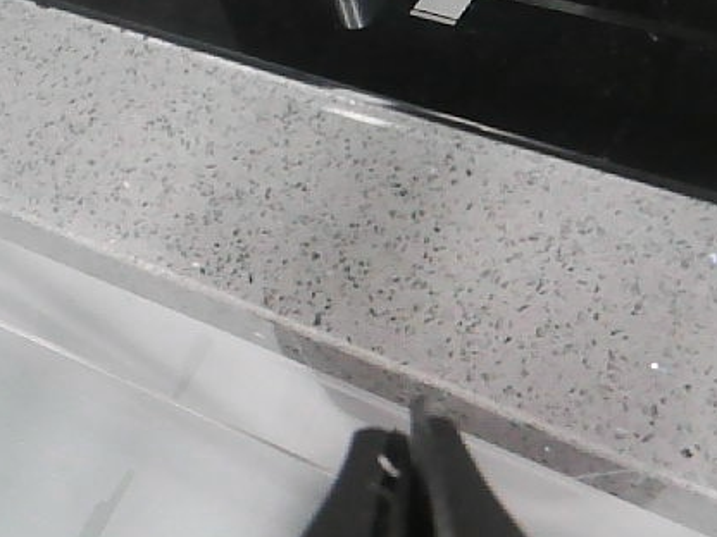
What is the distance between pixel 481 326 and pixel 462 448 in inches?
6.04

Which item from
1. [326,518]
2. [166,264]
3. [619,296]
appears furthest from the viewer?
[166,264]

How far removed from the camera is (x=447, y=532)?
0.277 ft

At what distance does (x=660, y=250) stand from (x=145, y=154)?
0.179 meters

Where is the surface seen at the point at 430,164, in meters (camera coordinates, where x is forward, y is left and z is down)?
(0.285, -0.024, -0.035)

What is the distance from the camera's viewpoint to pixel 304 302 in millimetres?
270

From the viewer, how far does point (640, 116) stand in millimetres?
273

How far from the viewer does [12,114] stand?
32.6cm

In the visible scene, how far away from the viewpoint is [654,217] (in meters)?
0.261

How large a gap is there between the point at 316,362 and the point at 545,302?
0.076 metres

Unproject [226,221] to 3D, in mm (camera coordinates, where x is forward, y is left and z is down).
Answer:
(288, 44, -16)

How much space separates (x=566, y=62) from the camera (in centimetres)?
28.8

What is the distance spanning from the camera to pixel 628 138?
0.886 ft

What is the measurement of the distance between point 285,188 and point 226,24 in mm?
79

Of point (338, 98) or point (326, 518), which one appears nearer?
point (326, 518)

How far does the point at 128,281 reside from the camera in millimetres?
303

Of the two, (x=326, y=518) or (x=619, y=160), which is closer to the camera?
(x=326, y=518)

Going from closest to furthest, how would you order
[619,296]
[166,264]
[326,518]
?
[326,518] < [619,296] < [166,264]

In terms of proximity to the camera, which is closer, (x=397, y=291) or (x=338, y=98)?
(x=397, y=291)

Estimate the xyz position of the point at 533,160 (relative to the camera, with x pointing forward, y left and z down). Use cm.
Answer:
(27.9, -5.8, -3.6)

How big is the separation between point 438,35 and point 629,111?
74mm

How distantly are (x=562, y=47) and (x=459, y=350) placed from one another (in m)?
0.115

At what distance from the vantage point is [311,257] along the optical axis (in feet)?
0.907
